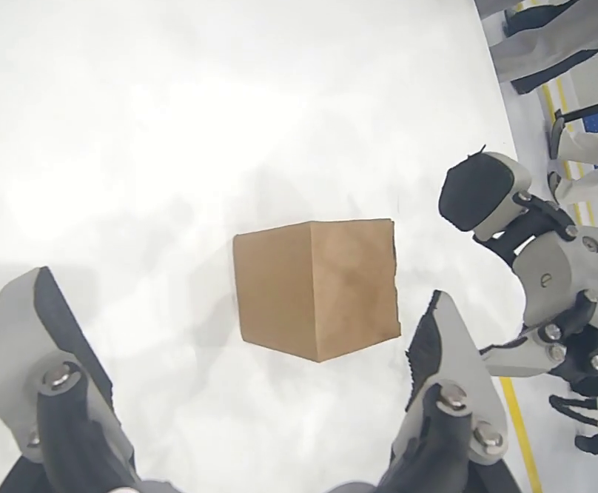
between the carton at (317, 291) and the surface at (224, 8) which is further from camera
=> The surface at (224, 8)
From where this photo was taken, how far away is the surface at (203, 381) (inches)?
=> 9.1 inches
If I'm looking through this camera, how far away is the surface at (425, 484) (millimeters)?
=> 65 millimeters
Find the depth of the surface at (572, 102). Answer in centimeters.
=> 270.5 centimeters
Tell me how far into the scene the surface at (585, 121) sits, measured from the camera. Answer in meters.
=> 2.668 meters
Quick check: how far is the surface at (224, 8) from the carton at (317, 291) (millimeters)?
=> 220 millimeters
